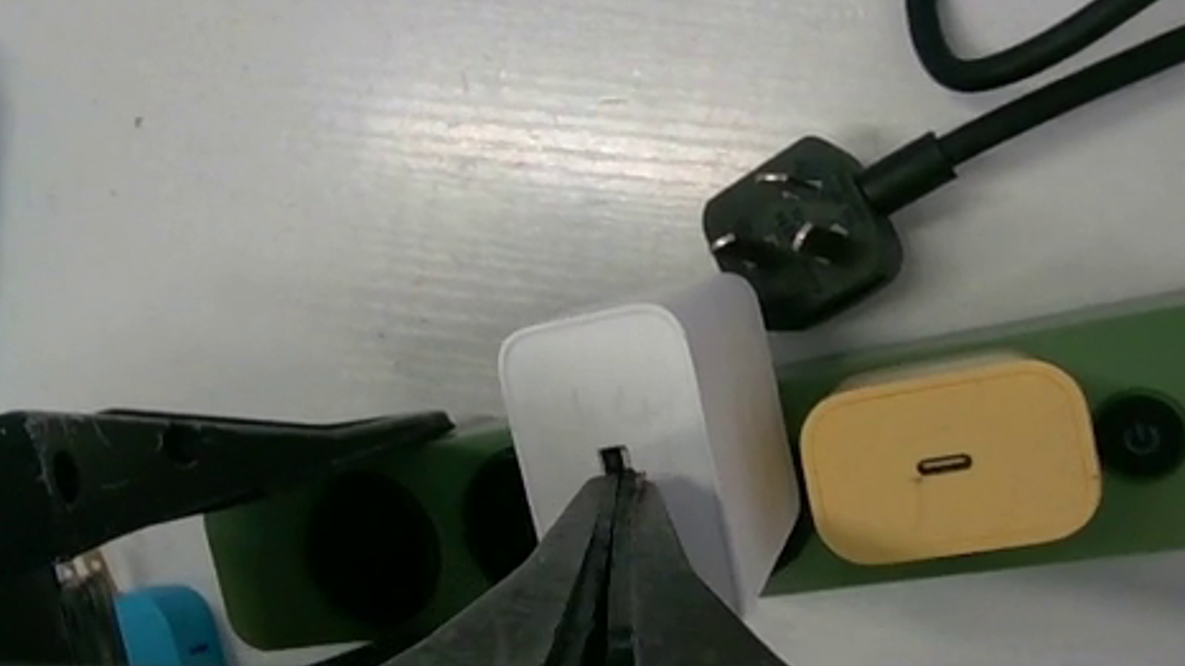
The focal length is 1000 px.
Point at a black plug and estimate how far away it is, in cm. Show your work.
Position in the image: (802, 230)
Endpoints: (792, 146), (879, 286)
Size in the image = sqrt((879 - 792)^2 + (286 - 146)^2) = 165 px
Physical size ≈ 3.4 cm
Depth = focal length * physical size / size in the image = 1000 * 3.4 / 165 = 20.6 cm
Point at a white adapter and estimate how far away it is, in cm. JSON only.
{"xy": [667, 382], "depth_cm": 15.5}
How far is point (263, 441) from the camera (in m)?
0.192
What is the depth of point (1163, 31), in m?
0.205
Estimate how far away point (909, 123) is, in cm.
22.3
